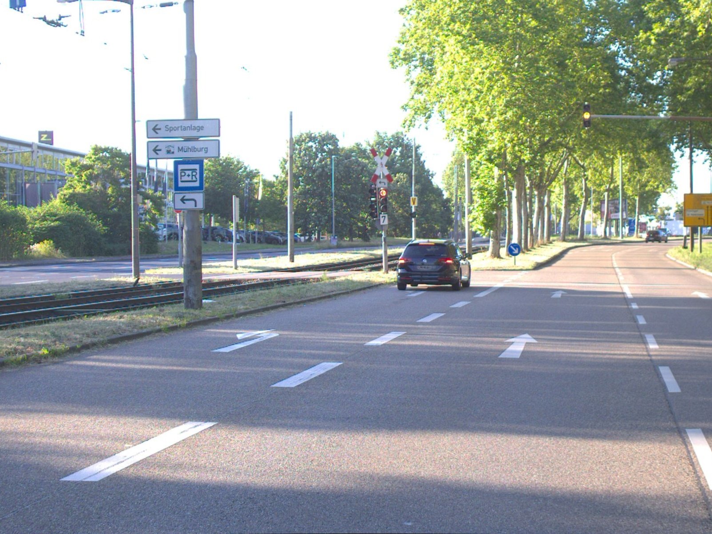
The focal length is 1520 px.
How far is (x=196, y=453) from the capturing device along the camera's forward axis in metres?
10.6

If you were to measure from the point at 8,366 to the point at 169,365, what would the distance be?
1.88m

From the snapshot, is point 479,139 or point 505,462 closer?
point 505,462

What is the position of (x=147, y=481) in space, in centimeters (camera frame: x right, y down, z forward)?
(-129, 132, 945)

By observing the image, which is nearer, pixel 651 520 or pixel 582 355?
pixel 651 520

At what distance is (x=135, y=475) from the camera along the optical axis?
9577mm

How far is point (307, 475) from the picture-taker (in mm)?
9712

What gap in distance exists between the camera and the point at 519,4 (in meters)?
72.9

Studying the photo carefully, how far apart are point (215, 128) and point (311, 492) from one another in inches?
777

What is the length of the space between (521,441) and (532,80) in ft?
203

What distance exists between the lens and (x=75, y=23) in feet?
96.0

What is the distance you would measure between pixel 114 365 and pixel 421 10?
62.2 meters

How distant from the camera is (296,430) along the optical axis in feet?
39.0

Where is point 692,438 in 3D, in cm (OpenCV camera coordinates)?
(256, 130, 1164)

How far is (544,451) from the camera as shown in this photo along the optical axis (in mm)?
10830

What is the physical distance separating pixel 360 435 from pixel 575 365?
6945 millimetres

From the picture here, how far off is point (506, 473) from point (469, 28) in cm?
6493

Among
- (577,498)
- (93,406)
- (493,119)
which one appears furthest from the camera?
(493,119)

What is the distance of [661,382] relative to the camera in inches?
640

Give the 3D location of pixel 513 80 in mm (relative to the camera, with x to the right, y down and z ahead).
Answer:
(7505, -8843, 72807)

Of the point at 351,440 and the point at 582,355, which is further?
the point at 582,355

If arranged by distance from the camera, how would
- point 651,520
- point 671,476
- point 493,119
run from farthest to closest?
point 493,119, point 671,476, point 651,520

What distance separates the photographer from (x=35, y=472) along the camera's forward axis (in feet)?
31.4
